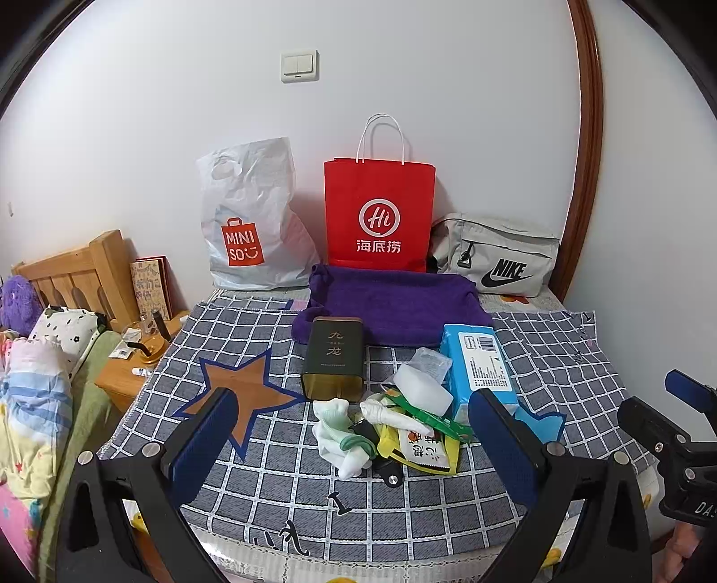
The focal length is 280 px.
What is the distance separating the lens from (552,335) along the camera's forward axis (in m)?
0.493

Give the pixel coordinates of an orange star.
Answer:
(242, 394)

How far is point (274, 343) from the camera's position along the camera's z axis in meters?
0.465

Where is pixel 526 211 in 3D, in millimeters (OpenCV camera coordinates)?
(488, -284, 634)

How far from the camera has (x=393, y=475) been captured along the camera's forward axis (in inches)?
10.93

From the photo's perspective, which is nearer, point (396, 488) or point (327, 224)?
point (396, 488)

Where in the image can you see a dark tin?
[334,358]

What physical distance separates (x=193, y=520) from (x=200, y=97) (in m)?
0.863

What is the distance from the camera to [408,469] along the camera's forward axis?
11.34 inches

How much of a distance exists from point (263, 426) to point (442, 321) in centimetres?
37.1

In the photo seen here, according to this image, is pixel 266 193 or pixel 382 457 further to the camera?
pixel 266 193

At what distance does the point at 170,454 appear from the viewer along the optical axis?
0.061m

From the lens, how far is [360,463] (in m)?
0.255

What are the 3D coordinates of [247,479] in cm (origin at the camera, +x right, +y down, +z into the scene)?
(-12.7, 19.9, 26.6)

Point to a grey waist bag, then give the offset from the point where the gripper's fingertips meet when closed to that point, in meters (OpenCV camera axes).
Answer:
(497, 253), offset (0.331, -0.170, 0.435)

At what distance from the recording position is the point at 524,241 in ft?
1.853

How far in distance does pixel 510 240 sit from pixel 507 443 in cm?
62.4

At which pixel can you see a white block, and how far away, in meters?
[424,387], 0.315 meters

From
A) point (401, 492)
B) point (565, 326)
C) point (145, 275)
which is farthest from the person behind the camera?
point (145, 275)

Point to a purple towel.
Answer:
(395, 305)

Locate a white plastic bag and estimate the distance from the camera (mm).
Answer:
(251, 219), 472 mm

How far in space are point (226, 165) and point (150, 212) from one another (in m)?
0.460

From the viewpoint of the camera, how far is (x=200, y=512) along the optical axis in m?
0.214
